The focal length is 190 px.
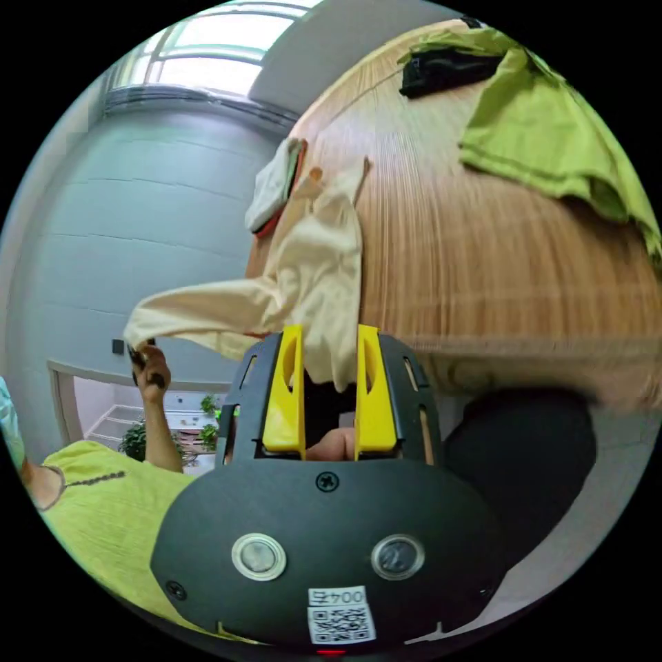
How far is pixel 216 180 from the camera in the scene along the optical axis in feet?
3.475

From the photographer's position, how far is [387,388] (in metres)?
0.077

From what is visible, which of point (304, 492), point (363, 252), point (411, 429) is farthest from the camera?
point (363, 252)

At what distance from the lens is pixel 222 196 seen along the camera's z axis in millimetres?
1118

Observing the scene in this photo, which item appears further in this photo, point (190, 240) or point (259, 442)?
point (190, 240)

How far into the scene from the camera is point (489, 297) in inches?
4.91

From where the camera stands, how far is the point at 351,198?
0.911 ft

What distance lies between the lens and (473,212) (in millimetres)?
131

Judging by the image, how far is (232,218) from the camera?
3.943 feet

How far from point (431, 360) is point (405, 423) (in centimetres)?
12.4

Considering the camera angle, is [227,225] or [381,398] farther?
[227,225]

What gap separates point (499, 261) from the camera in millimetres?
117

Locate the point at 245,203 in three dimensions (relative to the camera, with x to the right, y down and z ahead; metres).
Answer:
(-0.690, -1.058, 1.242)

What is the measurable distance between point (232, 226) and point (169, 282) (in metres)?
0.614

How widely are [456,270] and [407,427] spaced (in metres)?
0.152

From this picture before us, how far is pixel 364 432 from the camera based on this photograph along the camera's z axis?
0.208ft

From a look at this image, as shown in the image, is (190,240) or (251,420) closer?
(251,420)

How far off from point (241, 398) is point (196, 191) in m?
1.731

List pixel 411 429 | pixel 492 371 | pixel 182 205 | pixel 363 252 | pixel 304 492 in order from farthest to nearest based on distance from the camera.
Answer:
pixel 182 205 → pixel 363 252 → pixel 492 371 → pixel 411 429 → pixel 304 492

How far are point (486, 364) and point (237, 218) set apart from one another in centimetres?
166.9

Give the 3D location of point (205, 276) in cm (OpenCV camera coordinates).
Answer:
(-87.0, -41.7, 113.7)

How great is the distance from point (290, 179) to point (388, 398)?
72.9cm

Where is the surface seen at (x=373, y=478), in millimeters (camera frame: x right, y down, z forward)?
(12, 39, 45)
